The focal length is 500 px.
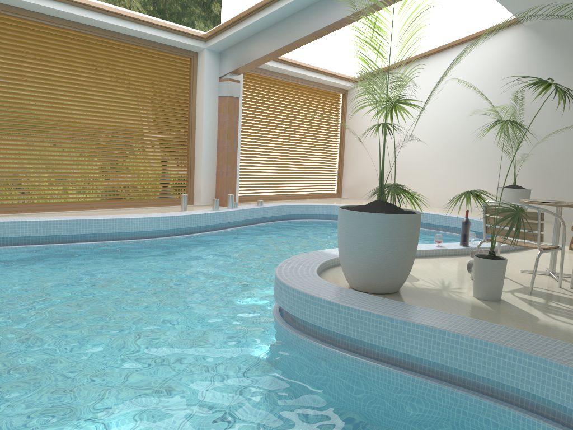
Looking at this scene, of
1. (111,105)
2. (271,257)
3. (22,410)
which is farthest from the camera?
(111,105)

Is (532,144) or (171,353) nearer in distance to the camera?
(171,353)

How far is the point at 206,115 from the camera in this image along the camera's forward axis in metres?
9.77

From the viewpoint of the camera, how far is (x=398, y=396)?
2.73 meters

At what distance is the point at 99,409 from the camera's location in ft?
8.01

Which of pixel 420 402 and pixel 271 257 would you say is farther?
pixel 271 257

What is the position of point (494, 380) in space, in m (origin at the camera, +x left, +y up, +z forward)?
(-1.17, -0.93, 2.79)

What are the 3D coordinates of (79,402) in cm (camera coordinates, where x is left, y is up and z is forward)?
(104, -94, 250)

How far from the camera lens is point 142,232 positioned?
7.32m

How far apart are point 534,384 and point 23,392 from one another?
2636 mm

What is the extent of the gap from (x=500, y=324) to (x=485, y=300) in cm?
59

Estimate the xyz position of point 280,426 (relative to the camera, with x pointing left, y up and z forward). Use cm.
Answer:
(3, -101, 237)

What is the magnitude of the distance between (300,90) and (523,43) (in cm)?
517

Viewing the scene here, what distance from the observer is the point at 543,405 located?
2609 millimetres

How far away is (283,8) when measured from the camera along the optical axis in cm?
838

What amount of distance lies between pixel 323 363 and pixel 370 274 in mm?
898

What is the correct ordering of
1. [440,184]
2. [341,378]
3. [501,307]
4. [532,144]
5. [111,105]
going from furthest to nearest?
[440,184] → [532,144] → [111,105] → [501,307] → [341,378]

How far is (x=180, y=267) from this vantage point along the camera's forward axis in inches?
221

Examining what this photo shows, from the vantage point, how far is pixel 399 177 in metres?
12.9

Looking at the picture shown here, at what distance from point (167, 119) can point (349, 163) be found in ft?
19.4

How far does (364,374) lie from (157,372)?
1.23 m

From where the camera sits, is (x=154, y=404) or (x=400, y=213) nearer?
(x=154, y=404)

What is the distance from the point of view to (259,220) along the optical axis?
9.71 meters
